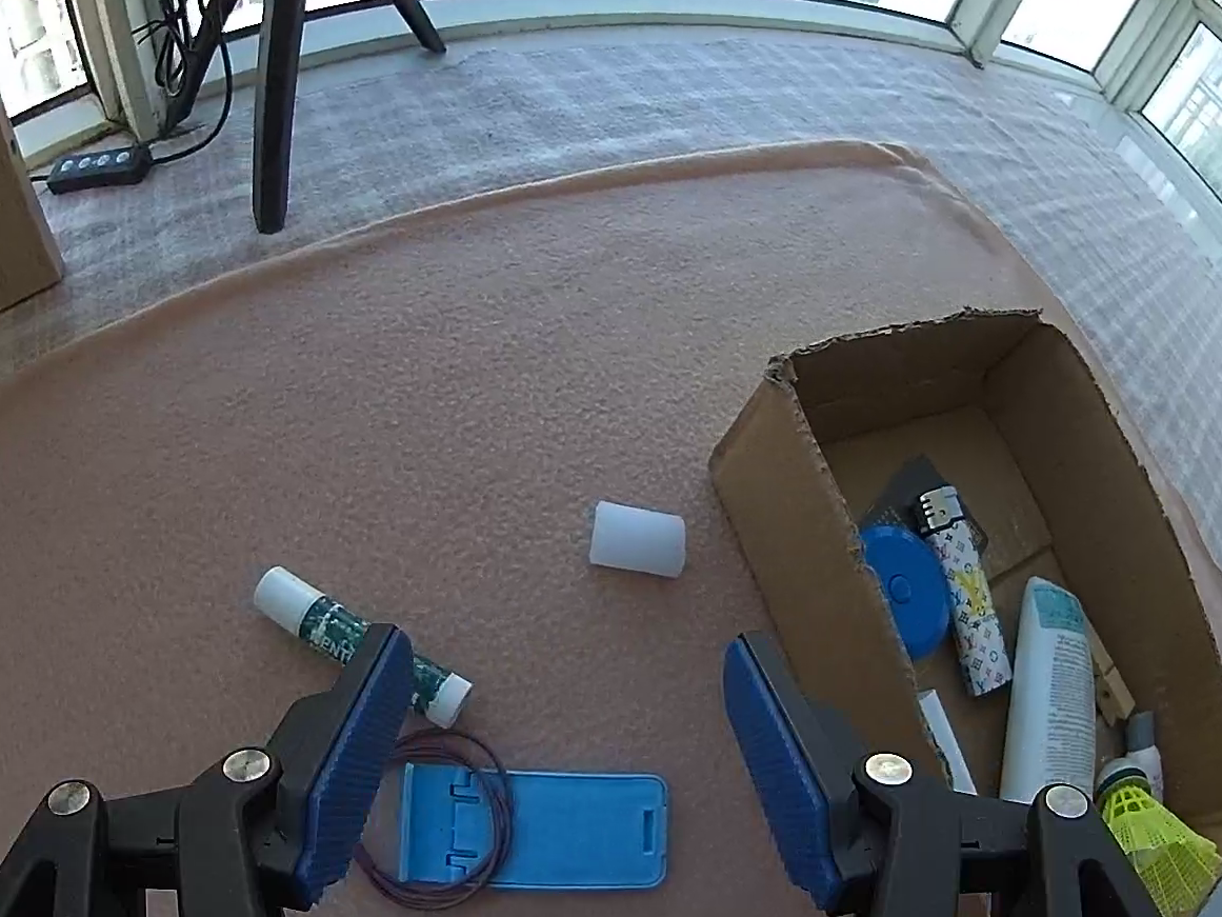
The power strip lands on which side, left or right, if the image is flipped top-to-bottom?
left
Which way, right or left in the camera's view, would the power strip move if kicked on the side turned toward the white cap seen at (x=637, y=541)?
left
